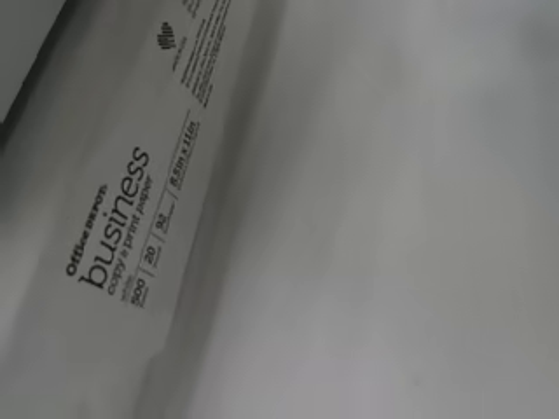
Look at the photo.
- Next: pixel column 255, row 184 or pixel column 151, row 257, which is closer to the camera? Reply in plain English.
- Pixel column 151, row 257 is in front.
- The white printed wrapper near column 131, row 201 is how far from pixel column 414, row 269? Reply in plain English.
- That's roughly 8.0 cm.
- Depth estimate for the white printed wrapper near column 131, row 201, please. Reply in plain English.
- The camera is 14.4 cm from the white printed wrapper near column 131, row 201.
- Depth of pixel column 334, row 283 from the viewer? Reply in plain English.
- About 15.4 cm from the camera.
